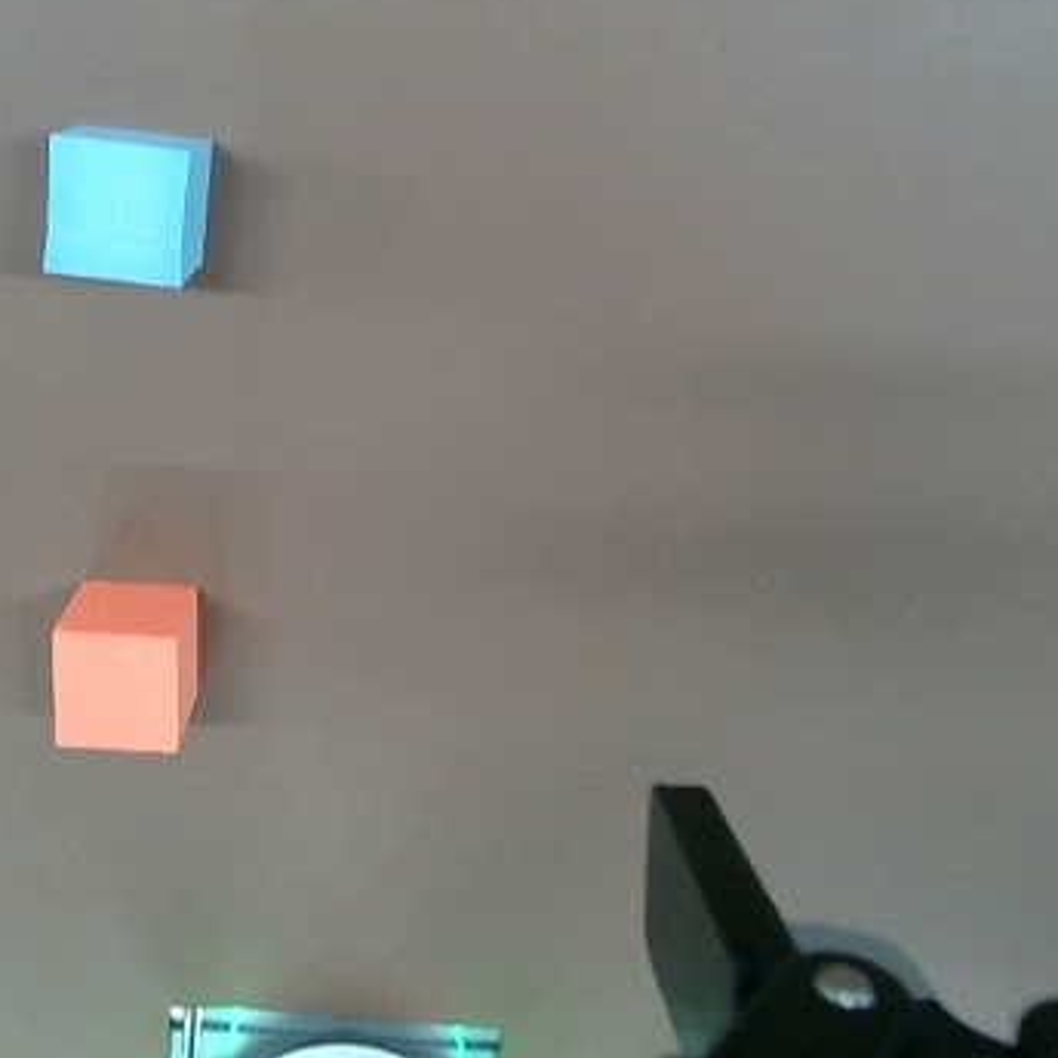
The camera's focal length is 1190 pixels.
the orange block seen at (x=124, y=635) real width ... 7 cm
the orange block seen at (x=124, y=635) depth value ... 57 cm
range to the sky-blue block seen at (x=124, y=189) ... 51 cm
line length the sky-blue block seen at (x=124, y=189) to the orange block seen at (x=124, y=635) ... 21 cm
